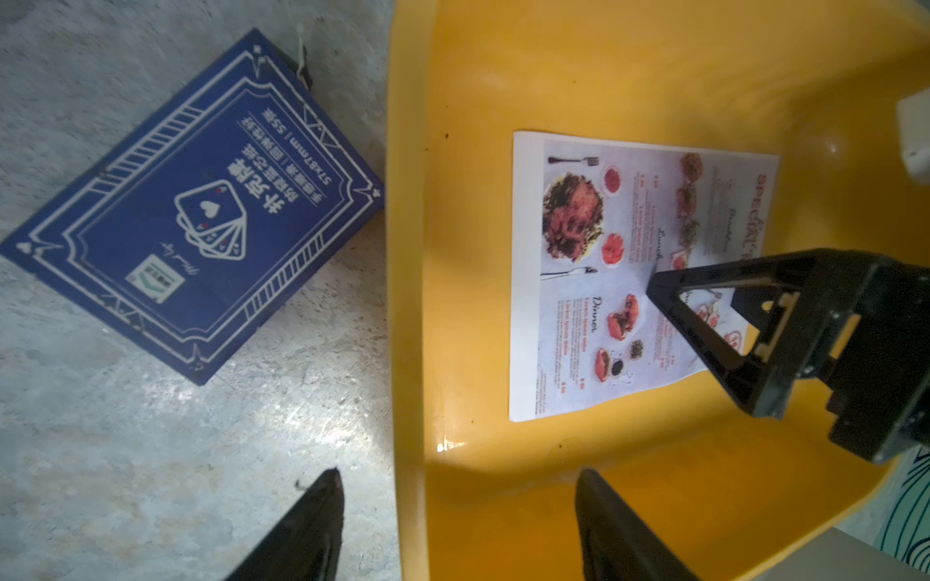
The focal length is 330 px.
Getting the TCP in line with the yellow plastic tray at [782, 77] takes 6.7 in right and 4.2 in up.
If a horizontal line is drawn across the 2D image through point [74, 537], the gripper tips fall above it.
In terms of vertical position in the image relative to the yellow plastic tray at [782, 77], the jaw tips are further down.
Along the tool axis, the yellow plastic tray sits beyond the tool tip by 5.5 in.
